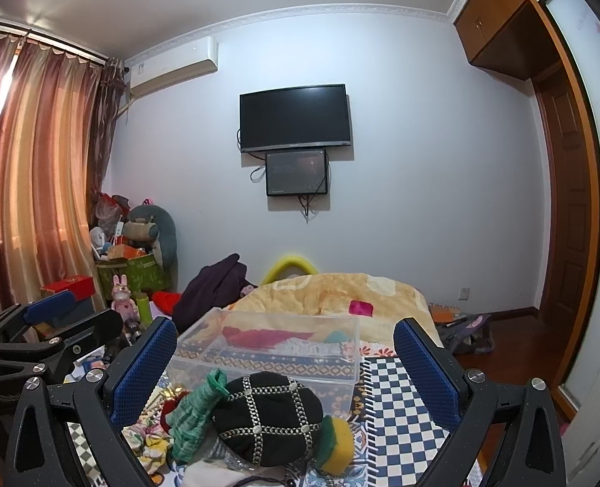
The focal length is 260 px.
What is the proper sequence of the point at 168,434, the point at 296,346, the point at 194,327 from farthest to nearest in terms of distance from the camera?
the point at 296,346
the point at 194,327
the point at 168,434

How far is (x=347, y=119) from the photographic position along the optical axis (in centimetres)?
152.6

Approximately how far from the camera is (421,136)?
5.031 ft

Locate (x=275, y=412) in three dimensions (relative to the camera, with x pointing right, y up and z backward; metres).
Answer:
(-0.022, -0.166, -0.216)

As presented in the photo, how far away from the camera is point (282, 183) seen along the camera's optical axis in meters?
1.64

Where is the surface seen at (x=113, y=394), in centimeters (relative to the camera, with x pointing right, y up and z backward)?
(-6.0, -4.9, -5.7)

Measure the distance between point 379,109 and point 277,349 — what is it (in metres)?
1.67

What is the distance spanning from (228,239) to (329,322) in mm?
1532

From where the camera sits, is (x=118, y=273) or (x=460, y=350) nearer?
(x=460, y=350)

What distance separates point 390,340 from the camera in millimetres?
673

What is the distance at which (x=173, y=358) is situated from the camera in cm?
29.0

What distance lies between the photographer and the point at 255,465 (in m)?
0.18

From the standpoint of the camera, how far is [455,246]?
1.61m

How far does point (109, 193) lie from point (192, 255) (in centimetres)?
107.9

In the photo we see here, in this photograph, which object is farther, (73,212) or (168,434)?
(73,212)

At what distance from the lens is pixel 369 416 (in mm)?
268

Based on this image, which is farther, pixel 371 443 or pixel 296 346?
pixel 296 346

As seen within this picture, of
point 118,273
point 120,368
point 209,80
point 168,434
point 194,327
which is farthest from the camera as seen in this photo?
point 209,80

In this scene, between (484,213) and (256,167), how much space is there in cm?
168.4

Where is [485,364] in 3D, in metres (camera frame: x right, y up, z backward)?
(1.120, -0.702, -1.124)

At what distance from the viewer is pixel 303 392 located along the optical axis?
0.23 m

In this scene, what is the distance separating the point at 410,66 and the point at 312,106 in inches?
33.34

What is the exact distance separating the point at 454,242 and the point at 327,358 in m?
1.60
